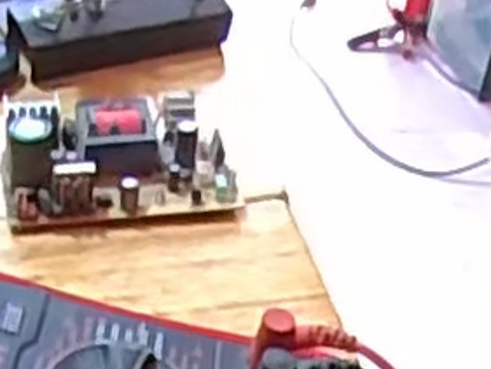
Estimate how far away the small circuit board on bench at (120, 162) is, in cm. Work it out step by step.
Edges: (2, 167), (225, 147)
Physical size: about 9.5 cm
Size in the image = sqrt((225 - 2)^2 + (167 - 147)^2) = 224 px
Focal length: about 1120 px
Depth = focal length * physical size / size in the image = 1120 * 9.5 / 224 = 47.5 cm
